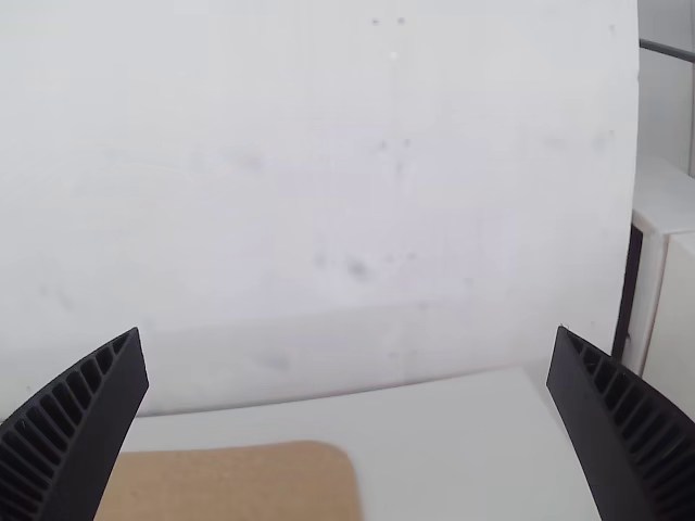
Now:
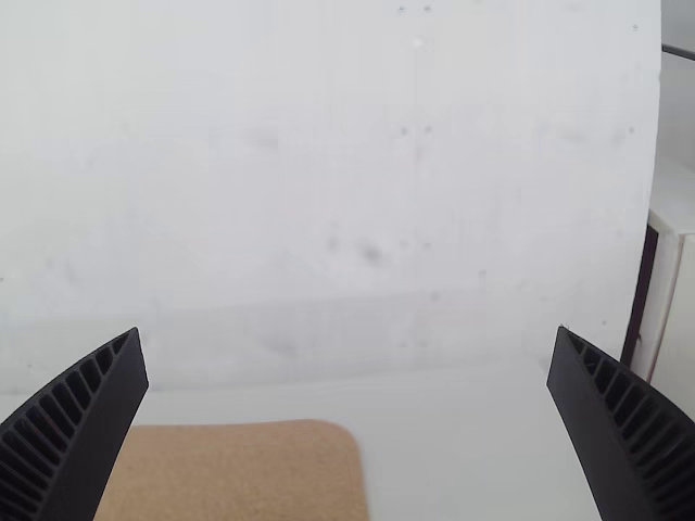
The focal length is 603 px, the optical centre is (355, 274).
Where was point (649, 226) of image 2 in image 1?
[634, 226]
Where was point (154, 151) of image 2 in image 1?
[138, 176]
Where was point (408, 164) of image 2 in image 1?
[390, 178]
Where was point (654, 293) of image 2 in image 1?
[640, 293]
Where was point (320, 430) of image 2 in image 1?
[315, 450]
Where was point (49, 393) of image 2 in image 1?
on the gripper
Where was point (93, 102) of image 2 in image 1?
[76, 130]
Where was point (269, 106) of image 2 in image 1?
[250, 128]
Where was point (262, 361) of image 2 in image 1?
[254, 379]
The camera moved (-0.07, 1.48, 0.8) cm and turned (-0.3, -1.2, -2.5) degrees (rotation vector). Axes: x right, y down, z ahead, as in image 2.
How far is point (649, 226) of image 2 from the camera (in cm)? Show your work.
In image 1: (634, 226)
Lens distortion: too large to triangulate
Depth ≈ 83.6 cm
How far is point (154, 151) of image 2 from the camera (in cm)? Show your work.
In image 1: (138, 176)
Lens distortion: too large to triangulate
Depth ≈ 67.9 cm
